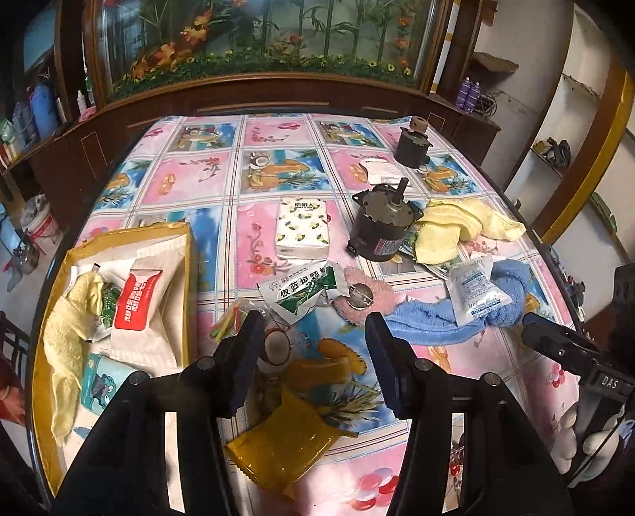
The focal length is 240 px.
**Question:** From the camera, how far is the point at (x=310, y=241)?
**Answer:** The point at (x=310, y=241) sits about 23.7 cm away.

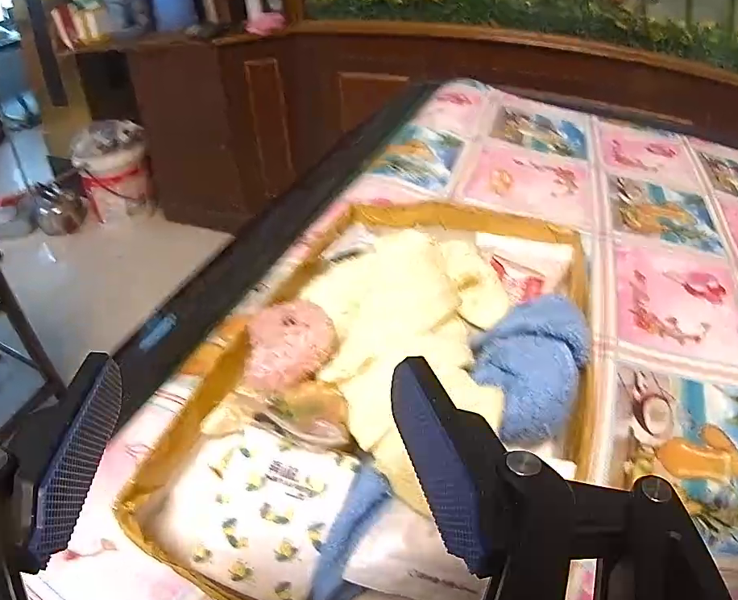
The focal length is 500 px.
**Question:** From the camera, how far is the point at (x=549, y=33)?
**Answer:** The point at (x=549, y=33) sits about 115.6 cm away.

